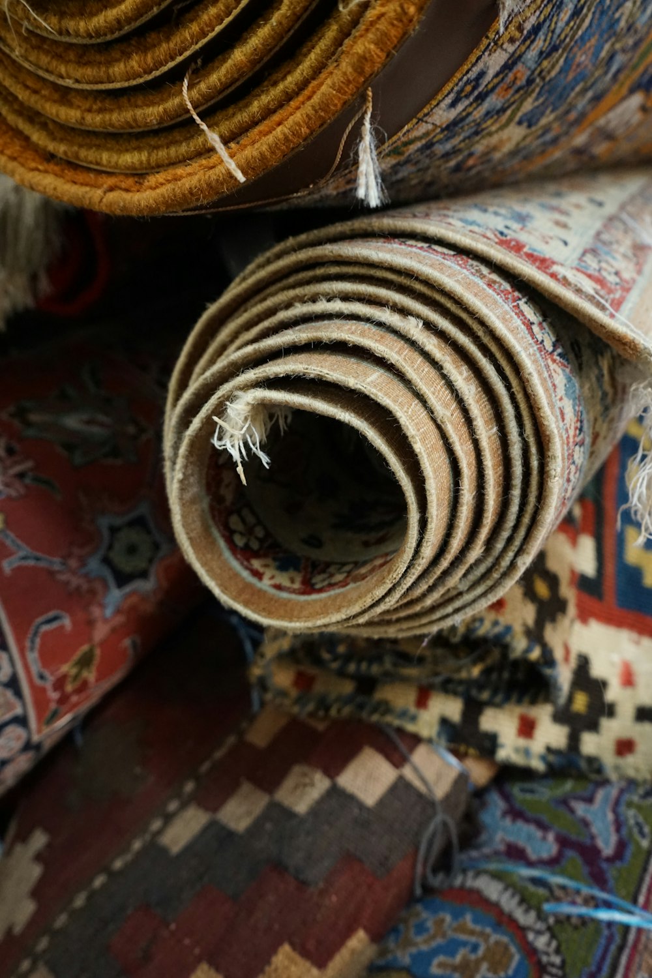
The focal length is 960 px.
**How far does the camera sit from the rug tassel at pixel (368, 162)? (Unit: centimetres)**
about 40.5 centimetres

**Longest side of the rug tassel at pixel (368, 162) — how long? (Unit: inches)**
about 2.0 inches

